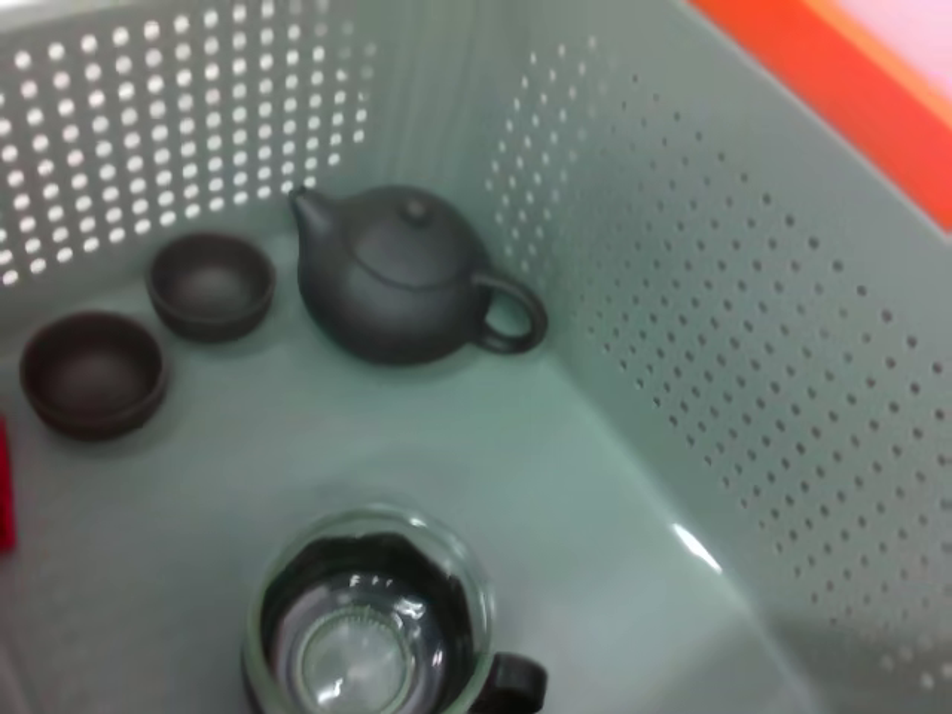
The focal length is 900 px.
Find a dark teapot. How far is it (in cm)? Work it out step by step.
Pixel: (397, 281)
Edges: (416, 188), (421, 362)
Size in pixels = √((421 - 416)² + (362 - 188)²) = 174 px
Physical size ≈ 7.3 cm
Depth = focal length × physical size / size in pixels = 900 × 7.3 / 174 = 37.8 cm
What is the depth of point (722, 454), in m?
0.34
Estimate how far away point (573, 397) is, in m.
0.40
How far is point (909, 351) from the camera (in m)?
0.26
